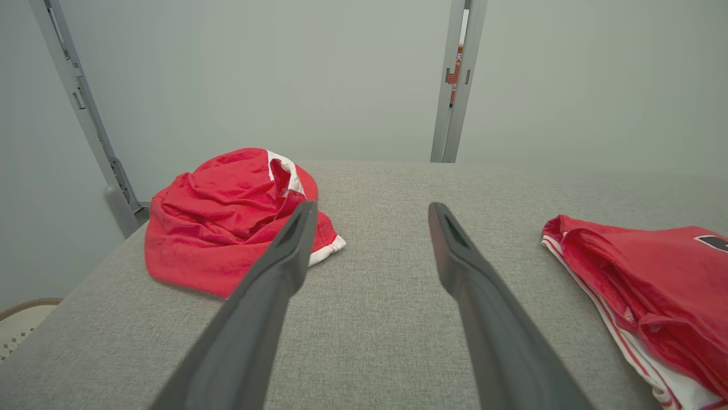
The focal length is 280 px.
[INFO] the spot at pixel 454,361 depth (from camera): 20.0 centimetres
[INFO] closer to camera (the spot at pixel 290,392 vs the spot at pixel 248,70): The spot at pixel 290,392
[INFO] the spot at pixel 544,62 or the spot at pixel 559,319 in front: The spot at pixel 559,319
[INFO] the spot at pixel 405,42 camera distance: 67.8 centimetres
